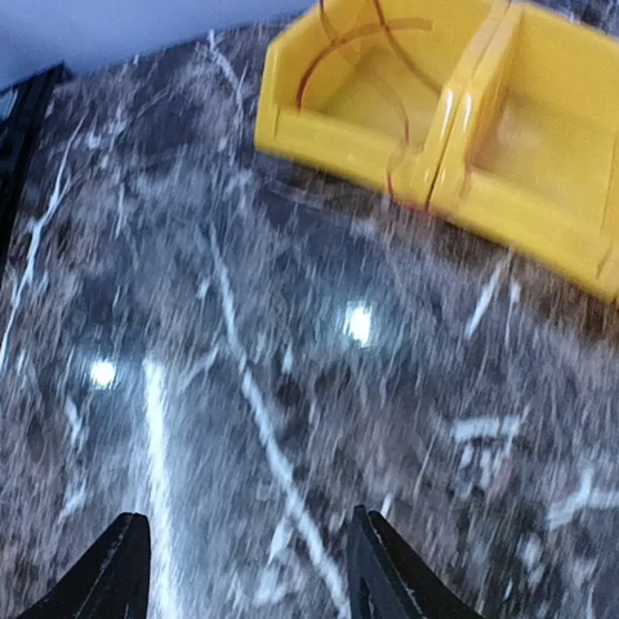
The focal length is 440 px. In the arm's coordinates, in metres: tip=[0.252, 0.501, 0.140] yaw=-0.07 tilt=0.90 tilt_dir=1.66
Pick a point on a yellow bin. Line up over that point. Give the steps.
Yellow bin: pixel (366, 78)
Spot straight below the gripper: (299, 518)
Offset right in the image ≈ 0.075 m
Offset up in the image ≈ 0.310 m
Image right, in the arm's axes = (cos(yaw), sin(yaw)) = (cos(-0.07), sin(-0.07)) = (0.998, -0.070)
Image up, in the arm's axes = (-sin(yaw), cos(yaw)) = (0.070, 0.998)
Move = offset right · image right + offset up · image up = 0.075 · (0.998, -0.070) + 0.310 · (0.070, 0.998) = (0.097, 0.304) m
Target = tip + move = (0.252, 0.501) + (0.097, 0.304) = (0.349, 0.805) m
Length of the move = √(0.097² + 0.304²) = 0.319 m
Lined up already (within 0.02 m)? 0.319 ≥ 0.02, so no
